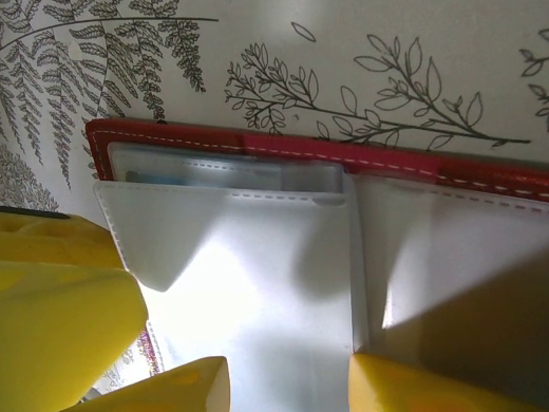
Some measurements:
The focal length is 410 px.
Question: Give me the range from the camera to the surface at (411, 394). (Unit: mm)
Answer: 70 millimetres

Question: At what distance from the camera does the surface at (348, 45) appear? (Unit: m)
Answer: 0.072 metres

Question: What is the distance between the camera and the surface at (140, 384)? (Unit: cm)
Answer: 7.6 centimetres

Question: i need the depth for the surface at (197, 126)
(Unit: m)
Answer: 0.102 metres

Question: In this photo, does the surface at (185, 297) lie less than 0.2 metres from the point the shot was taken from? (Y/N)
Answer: Y

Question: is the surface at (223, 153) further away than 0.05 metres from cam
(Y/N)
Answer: Y

